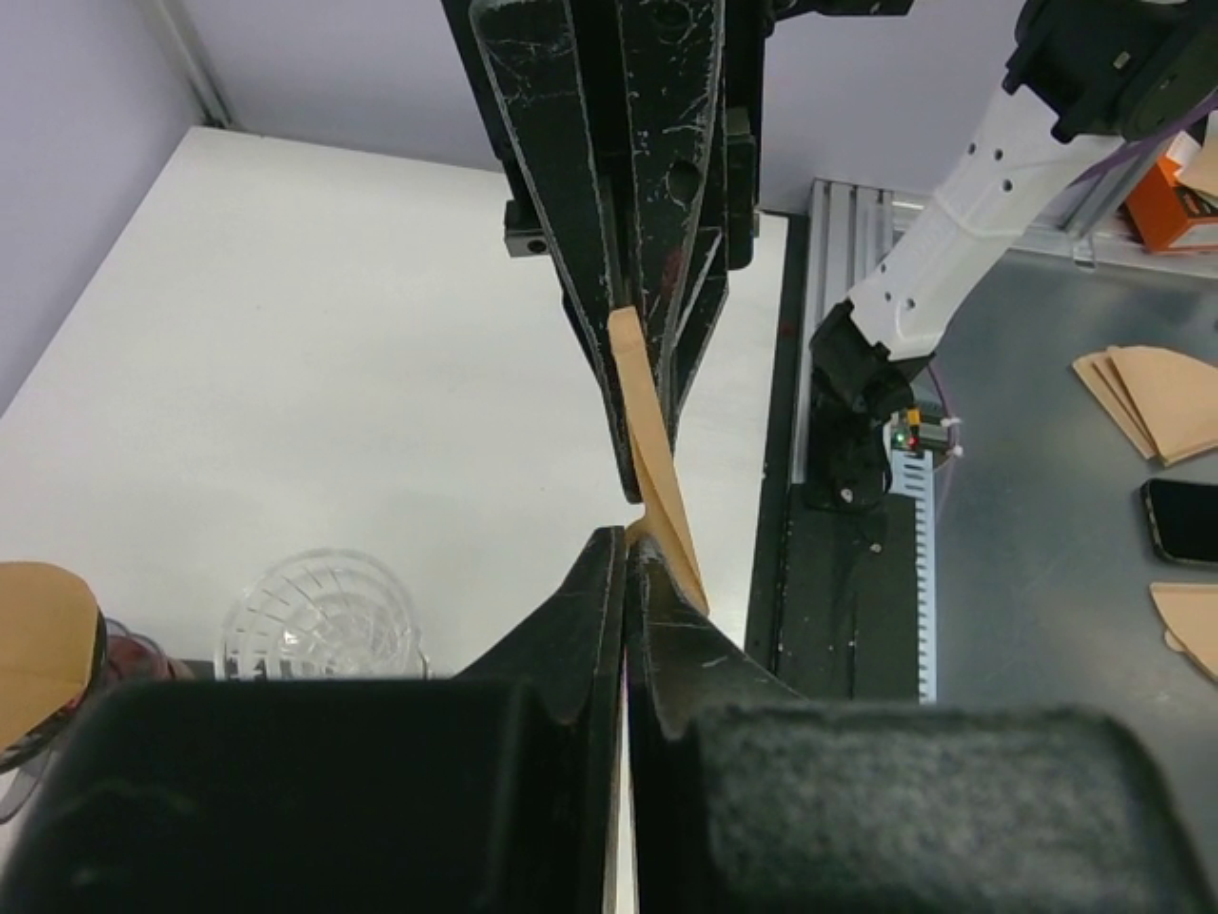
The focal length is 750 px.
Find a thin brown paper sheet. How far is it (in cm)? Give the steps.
Pixel: (48, 608)
Opposite edges: (48, 566), (48, 715)
Size in the image = 715 - 566 = 149 px
Actual size ≈ 7.4 cm
Depth = focal length × actual size / size in the image = 750 × 7.4 / 149 = 37.2 cm
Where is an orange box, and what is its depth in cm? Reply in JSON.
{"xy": [1173, 218], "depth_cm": 77.8}
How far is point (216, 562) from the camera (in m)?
0.630
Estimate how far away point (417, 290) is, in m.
0.773
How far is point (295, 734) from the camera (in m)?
0.033
